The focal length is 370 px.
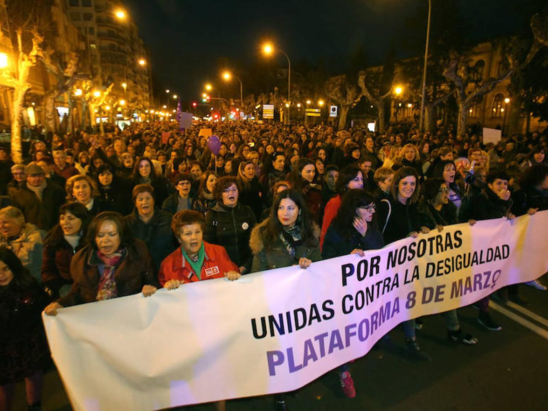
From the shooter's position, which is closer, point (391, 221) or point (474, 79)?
point (391, 221)

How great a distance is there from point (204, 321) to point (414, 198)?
274 centimetres

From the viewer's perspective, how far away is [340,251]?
3.50 metres

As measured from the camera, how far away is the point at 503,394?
333 cm

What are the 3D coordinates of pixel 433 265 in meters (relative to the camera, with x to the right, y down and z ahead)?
(1.62, 0.61, 3.82)

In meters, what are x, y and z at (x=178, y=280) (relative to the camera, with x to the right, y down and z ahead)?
(-0.73, 0.57, 2.85)

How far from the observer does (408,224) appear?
4.04 metres

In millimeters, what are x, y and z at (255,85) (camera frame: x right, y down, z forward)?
(-3343, -21521, 66839)

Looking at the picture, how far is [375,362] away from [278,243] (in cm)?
166

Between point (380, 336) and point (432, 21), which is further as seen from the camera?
point (432, 21)

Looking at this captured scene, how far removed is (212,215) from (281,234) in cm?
107

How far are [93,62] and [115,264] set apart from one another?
62759mm

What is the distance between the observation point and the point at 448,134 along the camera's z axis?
22887 mm

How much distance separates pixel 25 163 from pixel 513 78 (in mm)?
28898

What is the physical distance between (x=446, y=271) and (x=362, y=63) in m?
45.4

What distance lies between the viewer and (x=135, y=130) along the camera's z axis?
29741 millimetres

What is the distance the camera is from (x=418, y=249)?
3.70 meters

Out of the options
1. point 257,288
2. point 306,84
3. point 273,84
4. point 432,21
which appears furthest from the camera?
point 273,84

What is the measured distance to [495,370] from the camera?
365 centimetres

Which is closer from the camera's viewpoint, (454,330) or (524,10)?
(454,330)

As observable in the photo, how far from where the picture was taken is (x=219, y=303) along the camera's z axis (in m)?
2.79

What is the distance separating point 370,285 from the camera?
332cm

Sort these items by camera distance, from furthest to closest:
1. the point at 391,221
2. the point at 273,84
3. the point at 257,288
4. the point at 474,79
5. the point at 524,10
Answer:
the point at 273,84, the point at 474,79, the point at 524,10, the point at 391,221, the point at 257,288
